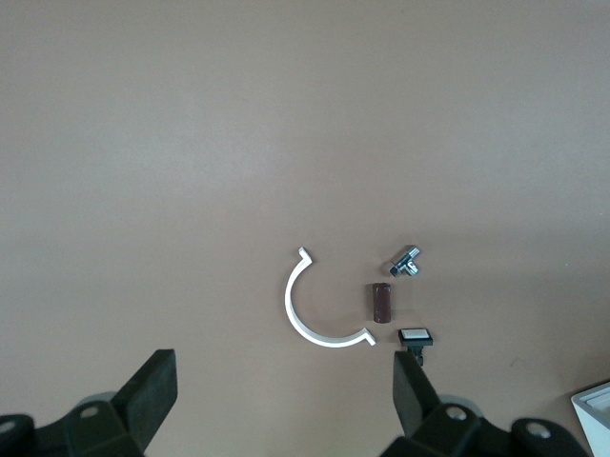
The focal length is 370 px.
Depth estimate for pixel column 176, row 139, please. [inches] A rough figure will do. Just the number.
24
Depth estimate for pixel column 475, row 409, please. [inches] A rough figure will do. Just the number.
25
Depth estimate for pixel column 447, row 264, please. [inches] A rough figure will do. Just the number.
24
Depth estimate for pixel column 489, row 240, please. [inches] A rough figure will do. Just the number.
24
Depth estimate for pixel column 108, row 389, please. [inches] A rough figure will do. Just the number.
26
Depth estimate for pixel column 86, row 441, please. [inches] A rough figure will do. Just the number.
4
